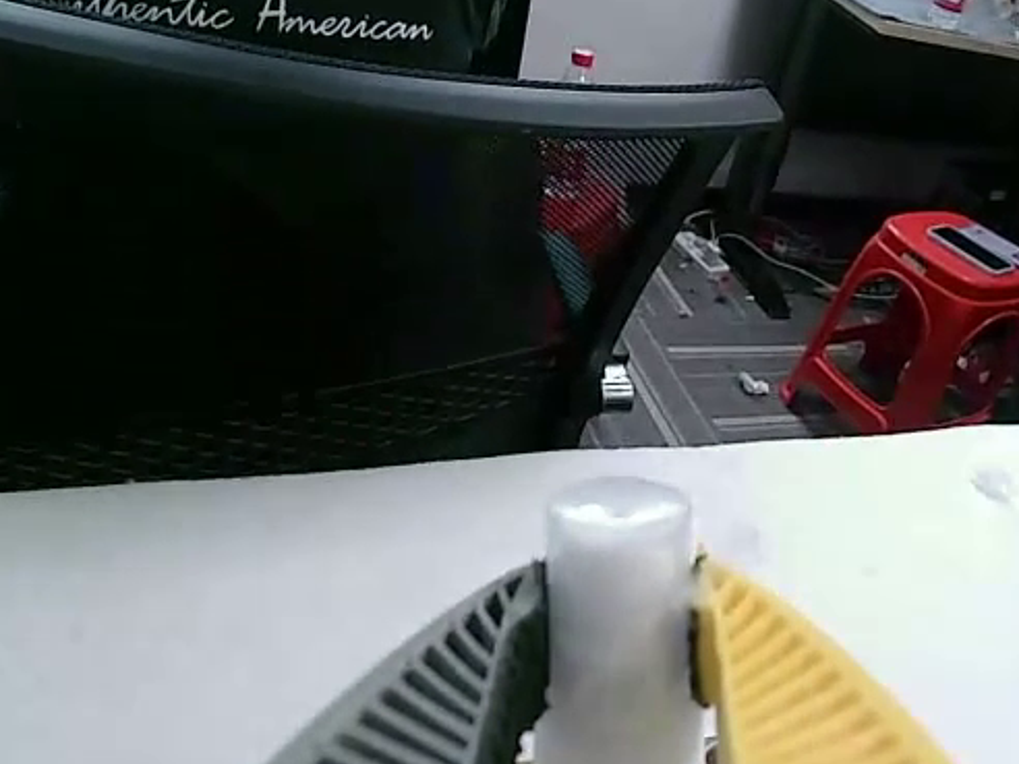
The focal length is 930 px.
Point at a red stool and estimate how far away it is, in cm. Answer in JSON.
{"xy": [951, 332], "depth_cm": 163.0}
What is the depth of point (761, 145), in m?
2.162
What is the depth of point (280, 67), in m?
0.384
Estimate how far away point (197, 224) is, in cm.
47.4
